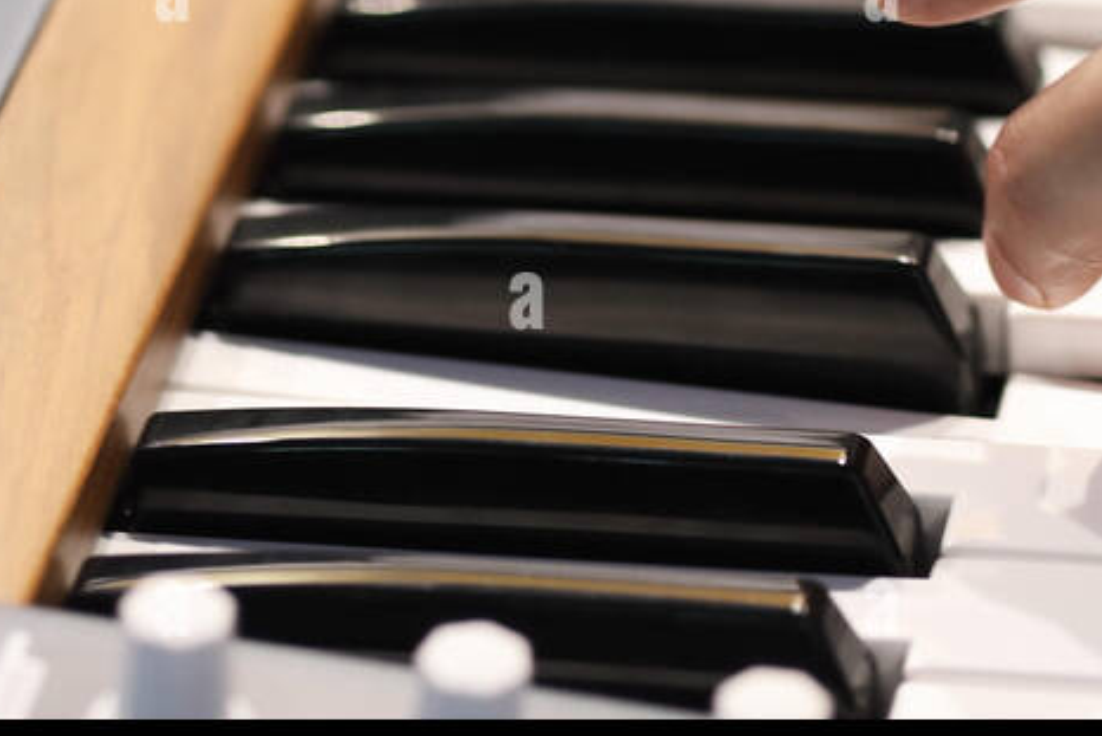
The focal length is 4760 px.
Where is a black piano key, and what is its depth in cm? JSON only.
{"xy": [523, 488], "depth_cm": 54.6}
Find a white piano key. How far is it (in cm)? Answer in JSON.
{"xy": [1053, 623], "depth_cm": 53.3}
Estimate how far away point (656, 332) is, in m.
0.566
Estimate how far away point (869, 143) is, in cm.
59.0
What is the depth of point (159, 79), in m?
0.586
